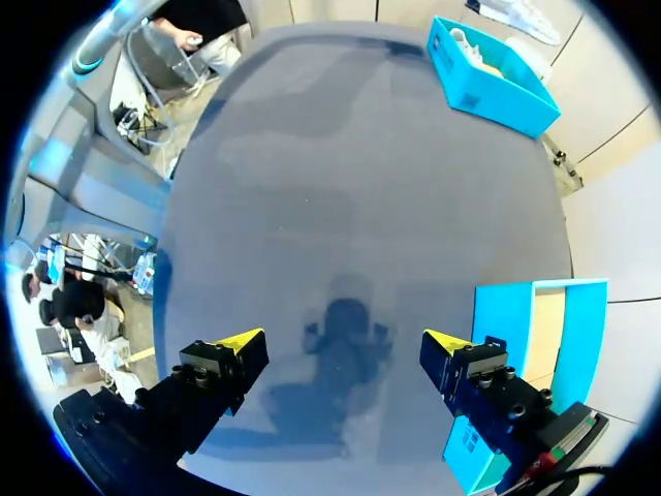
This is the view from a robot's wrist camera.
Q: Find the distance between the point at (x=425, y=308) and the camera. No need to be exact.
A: Maybe 0.32 m.
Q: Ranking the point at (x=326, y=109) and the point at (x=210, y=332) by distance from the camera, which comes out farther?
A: The farther one is the point at (x=326, y=109).
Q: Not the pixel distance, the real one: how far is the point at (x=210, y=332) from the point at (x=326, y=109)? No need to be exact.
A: I get 0.50 m.
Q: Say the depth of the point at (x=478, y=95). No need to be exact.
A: 0.32 m, roughly.
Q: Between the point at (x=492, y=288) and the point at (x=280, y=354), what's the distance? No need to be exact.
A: About 0.37 m, straight-line.
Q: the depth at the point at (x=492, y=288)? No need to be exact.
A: The camera is 0.31 m from the point at (x=492, y=288).
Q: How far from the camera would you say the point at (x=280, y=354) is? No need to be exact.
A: Maybe 0.32 m.
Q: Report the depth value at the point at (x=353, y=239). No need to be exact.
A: 0.34 m from the camera.
